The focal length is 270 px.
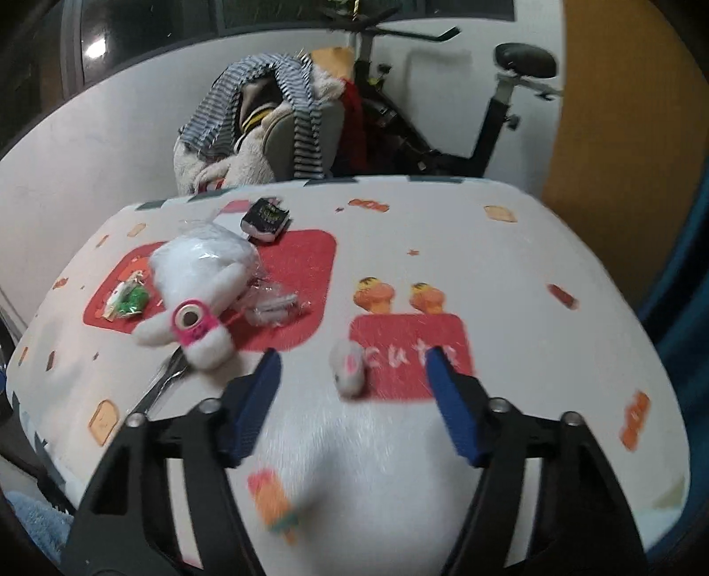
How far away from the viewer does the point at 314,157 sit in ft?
2.170

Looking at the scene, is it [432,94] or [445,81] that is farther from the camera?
[432,94]

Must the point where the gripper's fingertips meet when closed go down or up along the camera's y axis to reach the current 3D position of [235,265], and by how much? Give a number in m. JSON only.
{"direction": "up", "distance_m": 0.052}

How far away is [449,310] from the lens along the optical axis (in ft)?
0.733

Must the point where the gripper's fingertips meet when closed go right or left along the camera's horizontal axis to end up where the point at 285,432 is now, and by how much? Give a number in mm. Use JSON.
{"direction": "left", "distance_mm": 47}

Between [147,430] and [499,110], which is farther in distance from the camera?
[499,110]

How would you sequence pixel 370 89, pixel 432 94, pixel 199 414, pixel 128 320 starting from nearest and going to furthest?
1. pixel 199 414
2. pixel 128 320
3. pixel 370 89
4. pixel 432 94

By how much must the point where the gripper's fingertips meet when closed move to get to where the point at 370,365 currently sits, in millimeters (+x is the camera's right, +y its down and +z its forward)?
(10, 23, 63)

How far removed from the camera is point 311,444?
0.151m

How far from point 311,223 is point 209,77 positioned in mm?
1018

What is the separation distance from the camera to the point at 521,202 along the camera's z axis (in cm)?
37.4

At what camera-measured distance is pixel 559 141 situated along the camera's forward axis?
12.84 inches

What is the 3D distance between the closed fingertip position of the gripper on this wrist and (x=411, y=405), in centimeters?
6.9

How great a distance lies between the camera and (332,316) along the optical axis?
0.229 m

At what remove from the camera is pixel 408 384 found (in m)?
0.178

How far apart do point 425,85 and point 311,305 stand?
1210mm

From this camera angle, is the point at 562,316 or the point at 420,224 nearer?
the point at 562,316

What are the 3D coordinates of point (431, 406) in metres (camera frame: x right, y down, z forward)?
(0.051, 0.081, 0.164)

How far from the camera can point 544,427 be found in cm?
6.3

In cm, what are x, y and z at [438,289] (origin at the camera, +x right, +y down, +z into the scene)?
(7.7, 0.5, 24.4)

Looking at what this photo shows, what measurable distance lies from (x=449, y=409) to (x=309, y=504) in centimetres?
11.0

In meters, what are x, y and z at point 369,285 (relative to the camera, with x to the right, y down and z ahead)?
(0.014, 0.001, 0.255)

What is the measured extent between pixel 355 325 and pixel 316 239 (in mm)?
139

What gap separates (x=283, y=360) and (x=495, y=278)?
0.696ft

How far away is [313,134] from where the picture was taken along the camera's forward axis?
2.057 feet

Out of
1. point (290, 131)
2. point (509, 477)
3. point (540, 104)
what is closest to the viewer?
point (509, 477)

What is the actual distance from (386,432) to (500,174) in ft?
3.662
